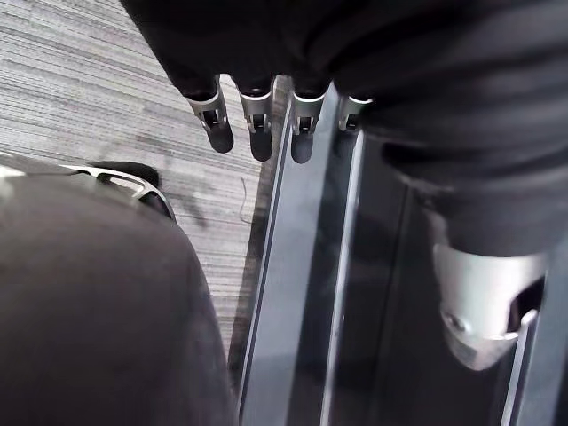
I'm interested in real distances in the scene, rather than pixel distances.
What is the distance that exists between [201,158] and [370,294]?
487 millimetres

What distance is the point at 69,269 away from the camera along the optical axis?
0.08 metres

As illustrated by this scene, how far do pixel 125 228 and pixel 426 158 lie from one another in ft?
0.41

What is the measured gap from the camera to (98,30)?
50.0cm

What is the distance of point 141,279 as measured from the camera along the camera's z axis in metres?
0.09

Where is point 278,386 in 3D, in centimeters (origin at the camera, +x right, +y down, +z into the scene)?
(-2.8, 33.9, 55.8)

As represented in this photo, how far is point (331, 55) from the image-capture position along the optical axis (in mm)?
64

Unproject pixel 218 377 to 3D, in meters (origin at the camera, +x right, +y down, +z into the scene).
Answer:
(-0.021, 0.046, 0.079)

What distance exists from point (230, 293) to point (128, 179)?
1.561 feet

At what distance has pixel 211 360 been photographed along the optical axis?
81mm

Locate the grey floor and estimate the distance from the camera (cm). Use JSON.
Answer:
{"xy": [81, 70], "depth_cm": 49.4}

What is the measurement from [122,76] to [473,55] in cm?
64.4

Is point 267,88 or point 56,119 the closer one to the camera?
point 267,88

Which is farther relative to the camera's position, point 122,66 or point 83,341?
point 122,66

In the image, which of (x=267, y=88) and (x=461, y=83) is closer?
(x=461, y=83)

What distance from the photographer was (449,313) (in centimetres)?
9.1

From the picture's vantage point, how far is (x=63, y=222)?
0.353ft

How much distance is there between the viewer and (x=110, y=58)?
511mm
